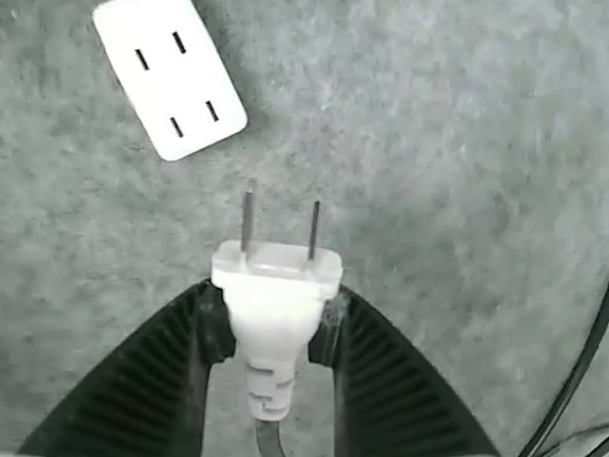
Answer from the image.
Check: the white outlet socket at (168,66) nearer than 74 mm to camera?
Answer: Nope
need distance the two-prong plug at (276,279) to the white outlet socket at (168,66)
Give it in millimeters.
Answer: 88 mm
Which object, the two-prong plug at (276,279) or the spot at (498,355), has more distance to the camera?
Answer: The spot at (498,355)
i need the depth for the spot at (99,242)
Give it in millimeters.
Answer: 204 mm
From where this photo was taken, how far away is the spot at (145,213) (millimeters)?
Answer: 202 mm
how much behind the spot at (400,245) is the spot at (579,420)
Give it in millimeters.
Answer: 52 mm
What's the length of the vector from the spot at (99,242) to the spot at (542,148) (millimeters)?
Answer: 173 mm
